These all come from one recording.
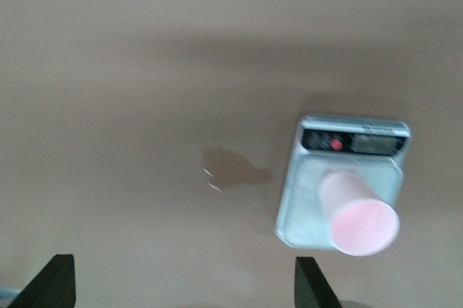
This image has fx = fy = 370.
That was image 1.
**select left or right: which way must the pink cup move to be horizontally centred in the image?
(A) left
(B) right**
(A) left

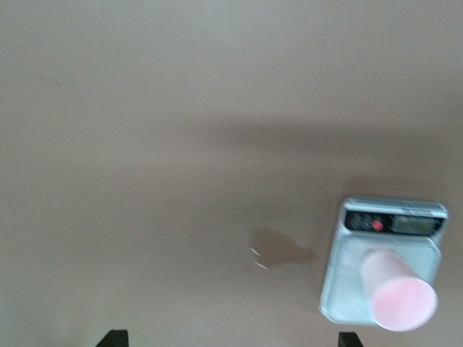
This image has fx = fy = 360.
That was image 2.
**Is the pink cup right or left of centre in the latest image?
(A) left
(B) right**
(B) right

